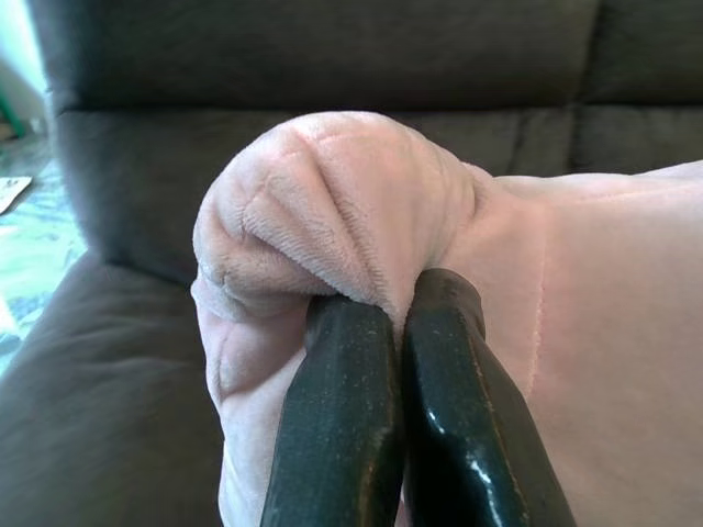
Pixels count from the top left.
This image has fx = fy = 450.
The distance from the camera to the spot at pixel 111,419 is 37.1 cm.
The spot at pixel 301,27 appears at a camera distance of 47.2 cm.
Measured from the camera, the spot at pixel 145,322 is 47.8 cm away.
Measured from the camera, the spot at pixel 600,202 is 12.8 cm away.
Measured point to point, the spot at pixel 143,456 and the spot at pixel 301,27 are 43.7 cm apart.
